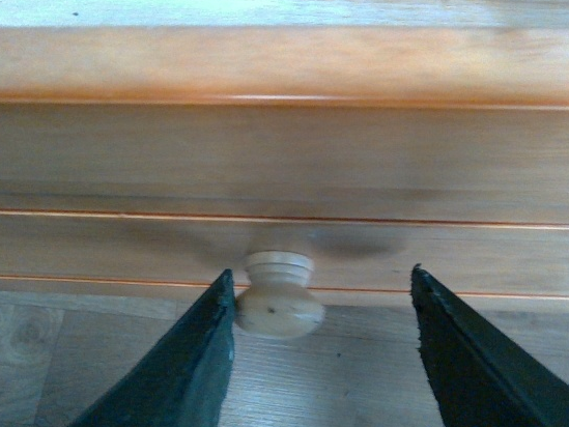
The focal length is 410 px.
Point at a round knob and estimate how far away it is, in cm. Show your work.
Pixel: (279, 293)
Edges: (280, 251), (280, 339)
Apparent size = 339 - 251 = 88 px
Real size: about 2.1 cm
Depth = focal length * real size / apparent size = 410 * 2.1 / 88 = 9.8 cm
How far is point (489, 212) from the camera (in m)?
0.076
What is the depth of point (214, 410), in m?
0.078
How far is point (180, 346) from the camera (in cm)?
7.2
